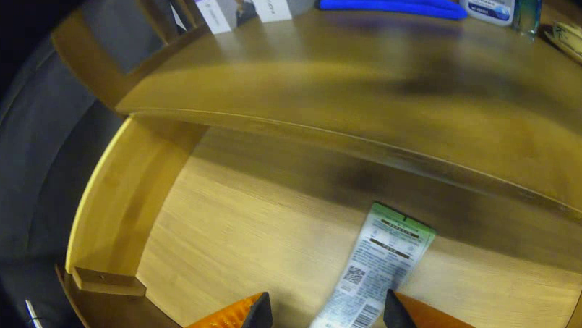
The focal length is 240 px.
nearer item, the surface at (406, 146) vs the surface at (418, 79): The surface at (406, 146).
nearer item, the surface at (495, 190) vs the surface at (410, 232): The surface at (495, 190).
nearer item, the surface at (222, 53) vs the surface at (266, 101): The surface at (266, 101).
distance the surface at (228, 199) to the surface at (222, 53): 15.9 cm.
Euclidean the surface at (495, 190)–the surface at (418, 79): 7.2 cm.
